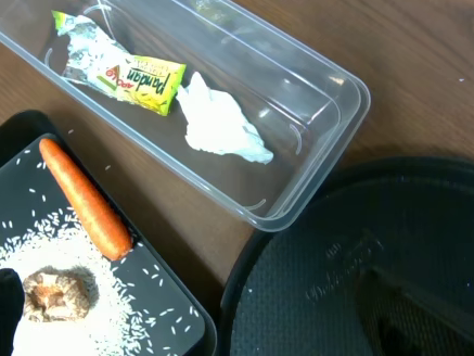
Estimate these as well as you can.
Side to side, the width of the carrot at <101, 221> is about 2.5 centimetres.
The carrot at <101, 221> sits 30.7 centimetres from the camera.
